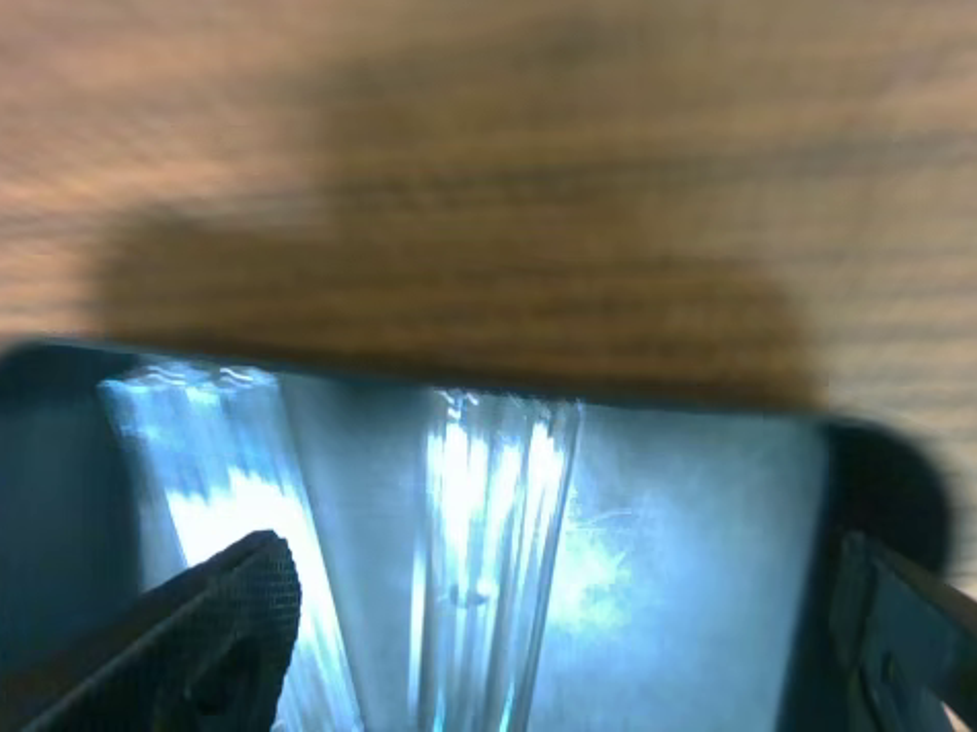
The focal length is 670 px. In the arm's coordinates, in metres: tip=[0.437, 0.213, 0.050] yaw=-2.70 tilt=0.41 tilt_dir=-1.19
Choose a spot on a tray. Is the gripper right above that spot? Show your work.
Tray: at (42, 508)
Going straight down, the gripper lands at: (581, 440)
Error right in the image ~ -0.125 m
Error up in the image ~ -0.013 m
Image right, in the arm's axes = (cos(yaw), sin(yaw)) = (cos(-2.70), sin(-2.70)) = (-0.904, -0.427)
Image up, in the arm's axes = (-sin(yaw), cos(yaw)) = (0.427, -0.904)
Move = error right * image right + error up * image up = -0.125 * (-0.904, -0.427) + (-0.013) * (0.427, -0.904) = (0.107, 0.065) m
Target = tip + move = (0.437, 0.213) + (0.107, 0.065) = (0.544, 0.278) m
Distance to move = sqrt(0.107**2 + 0.065**2) = 0.125 m
Lined up (within 0.02 m)? 0.125 >= 0.02, so no
